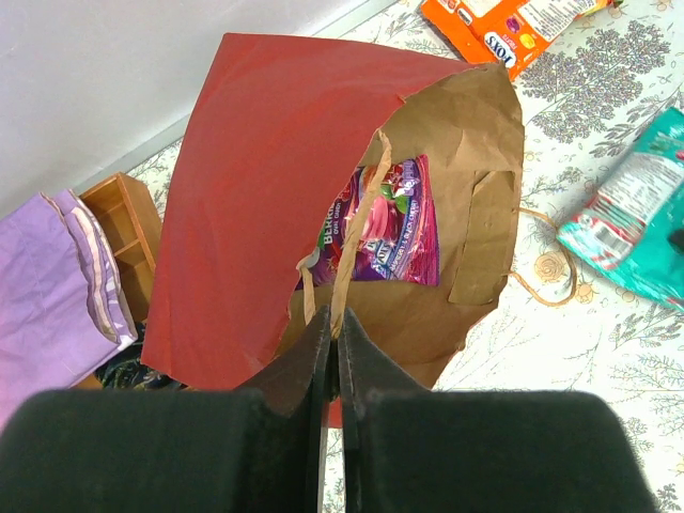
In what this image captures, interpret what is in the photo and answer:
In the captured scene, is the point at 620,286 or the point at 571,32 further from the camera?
the point at 571,32

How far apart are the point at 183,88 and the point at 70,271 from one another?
243 mm

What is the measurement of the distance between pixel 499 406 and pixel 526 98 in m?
0.48

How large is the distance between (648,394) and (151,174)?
0.58 meters

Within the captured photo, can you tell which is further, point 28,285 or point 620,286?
point 28,285

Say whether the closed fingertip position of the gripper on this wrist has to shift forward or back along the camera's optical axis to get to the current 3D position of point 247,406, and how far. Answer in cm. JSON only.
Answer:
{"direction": "back", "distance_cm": 11.6}

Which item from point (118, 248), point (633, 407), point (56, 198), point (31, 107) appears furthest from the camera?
point (118, 248)

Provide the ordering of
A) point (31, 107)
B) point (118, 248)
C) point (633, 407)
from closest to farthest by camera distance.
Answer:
point (633, 407), point (31, 107), point (118, 248)

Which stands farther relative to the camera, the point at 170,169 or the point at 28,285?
the point at 170,169

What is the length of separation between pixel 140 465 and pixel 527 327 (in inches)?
16.54

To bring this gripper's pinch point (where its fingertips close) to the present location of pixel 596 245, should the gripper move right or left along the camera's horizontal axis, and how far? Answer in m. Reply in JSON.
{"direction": "right", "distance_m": 0.232}

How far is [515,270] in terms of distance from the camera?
1.349 feet

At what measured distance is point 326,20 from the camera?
496mm

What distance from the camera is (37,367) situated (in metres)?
0.38

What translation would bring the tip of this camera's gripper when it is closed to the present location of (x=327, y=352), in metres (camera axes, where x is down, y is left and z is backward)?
(0.004, 0.001, 0.046)

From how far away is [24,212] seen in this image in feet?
1.47

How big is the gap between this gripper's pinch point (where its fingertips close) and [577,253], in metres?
0.32

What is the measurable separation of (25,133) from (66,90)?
7.1 centimetres

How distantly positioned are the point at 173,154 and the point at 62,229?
0.493 feet

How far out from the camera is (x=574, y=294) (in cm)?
39.7

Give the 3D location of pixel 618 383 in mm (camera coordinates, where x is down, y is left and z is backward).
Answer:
(111, -251, -378)

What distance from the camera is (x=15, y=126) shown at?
0.42 metres

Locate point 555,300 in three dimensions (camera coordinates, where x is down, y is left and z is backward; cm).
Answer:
(3.7, -20.3, -40.0)

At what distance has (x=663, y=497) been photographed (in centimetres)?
35.7

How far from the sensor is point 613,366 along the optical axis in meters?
0.38

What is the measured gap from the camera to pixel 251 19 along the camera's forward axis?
45.2cm

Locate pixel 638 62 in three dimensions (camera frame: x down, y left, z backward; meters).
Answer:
(-0.204, -0.300, -0.419)
